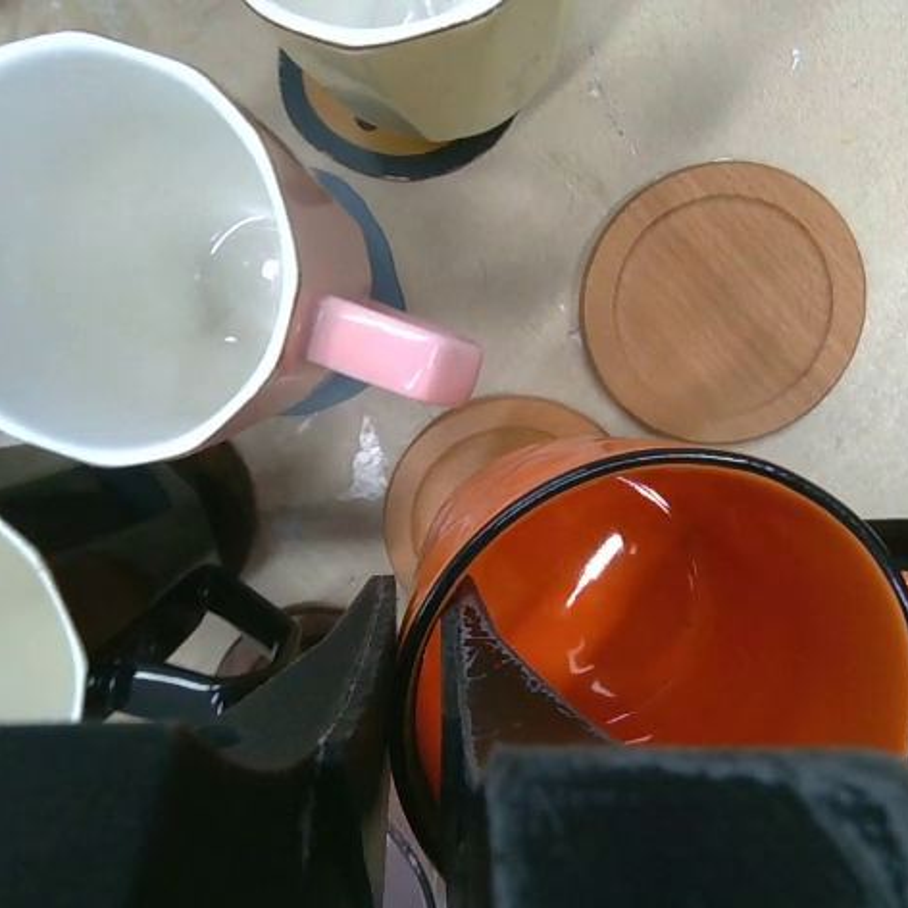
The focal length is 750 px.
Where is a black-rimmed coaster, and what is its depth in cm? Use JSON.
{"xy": [360, 145], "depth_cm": 24.7}
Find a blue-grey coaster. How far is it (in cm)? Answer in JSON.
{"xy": [385, 274], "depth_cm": 25.2}
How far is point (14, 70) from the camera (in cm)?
14.1
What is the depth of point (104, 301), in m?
0.200
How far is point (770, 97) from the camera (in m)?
0.234
